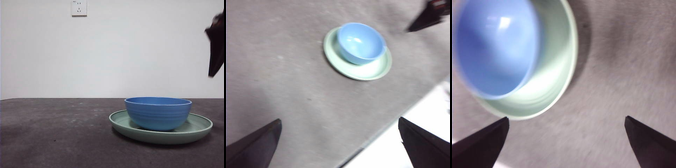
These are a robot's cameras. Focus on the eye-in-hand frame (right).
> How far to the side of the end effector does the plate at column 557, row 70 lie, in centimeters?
Left 1.4 cm.
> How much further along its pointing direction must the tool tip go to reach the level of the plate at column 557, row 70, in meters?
0.108 m.
